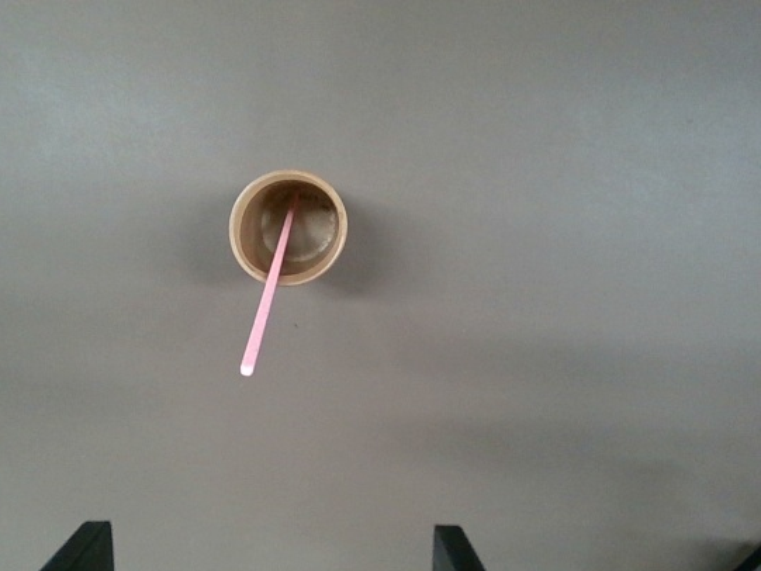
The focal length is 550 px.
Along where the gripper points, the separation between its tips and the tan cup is 34.8 cm.
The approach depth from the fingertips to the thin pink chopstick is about 18.2 cm.
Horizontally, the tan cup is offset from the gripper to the right.
